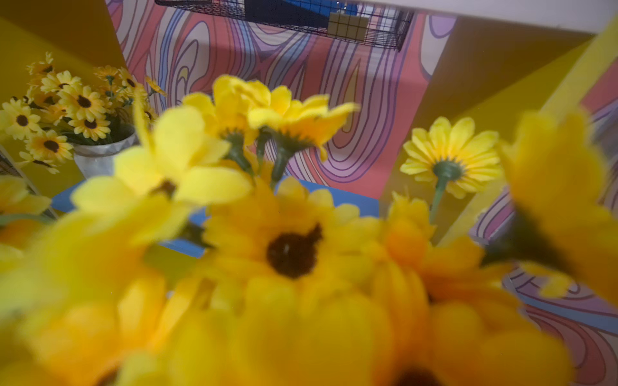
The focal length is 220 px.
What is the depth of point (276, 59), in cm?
50.6
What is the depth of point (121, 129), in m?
0.334
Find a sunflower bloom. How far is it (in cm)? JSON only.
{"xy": [46, 145], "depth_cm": 25.9}
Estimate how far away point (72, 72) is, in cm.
32.0
